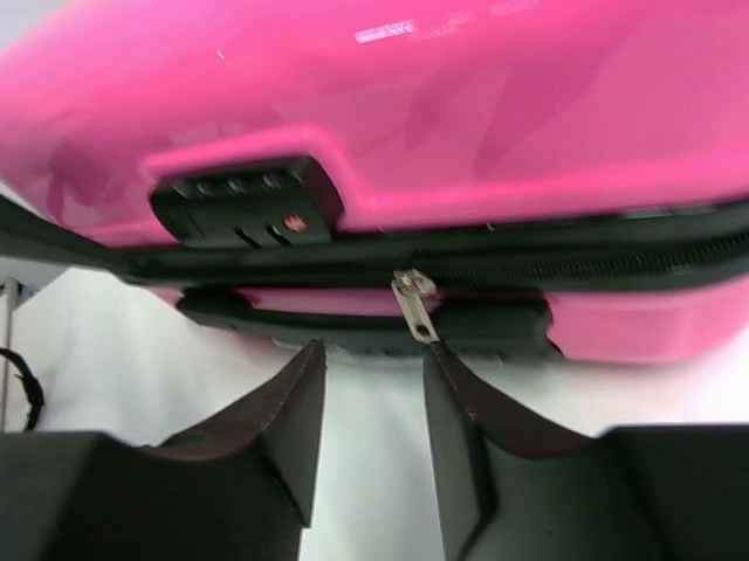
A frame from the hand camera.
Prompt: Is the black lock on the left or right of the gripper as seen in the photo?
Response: left

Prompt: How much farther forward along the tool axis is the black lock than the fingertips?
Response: roughly 4 centimeters

